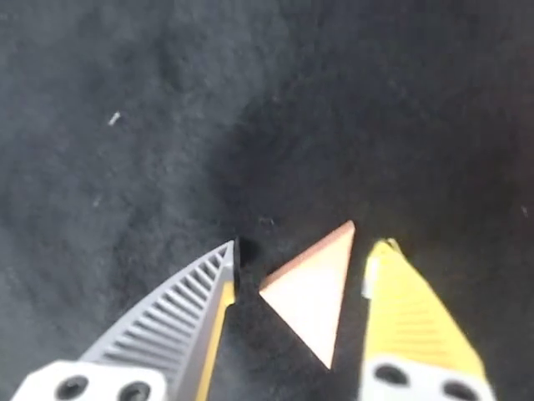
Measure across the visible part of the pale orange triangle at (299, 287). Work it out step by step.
Real size ≈ 2.4 cm
Edge pixels: (264, 281), (343, 295)
Apparent size = √((343 − 264)² + (295 − 281)²) = 80 px
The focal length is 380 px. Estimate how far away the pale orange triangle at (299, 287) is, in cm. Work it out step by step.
Distance = focal length × real size ÷ apparent size = 380 × 2.4 ÷ 80 = 11.4 cm
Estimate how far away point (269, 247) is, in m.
0.12
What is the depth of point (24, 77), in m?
0.10
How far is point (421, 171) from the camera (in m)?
0.10
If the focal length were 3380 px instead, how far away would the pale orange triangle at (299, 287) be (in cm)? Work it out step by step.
Distance = focal length × real size ÷ apparent size = 3380 × 2.4 ÷ 80 = 101.4 cm
